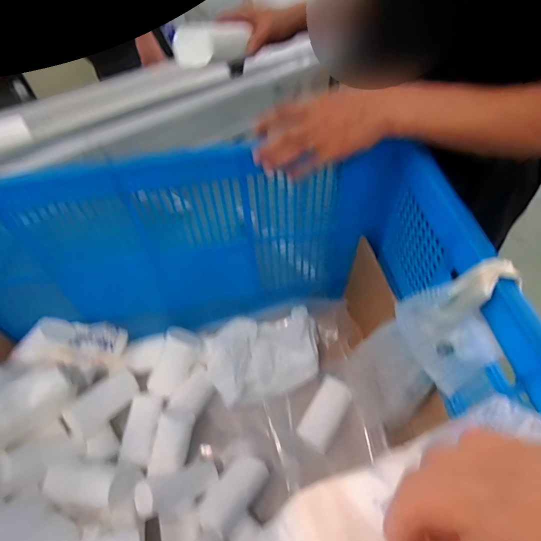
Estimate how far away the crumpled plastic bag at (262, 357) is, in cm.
80.9
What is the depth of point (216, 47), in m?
0.536
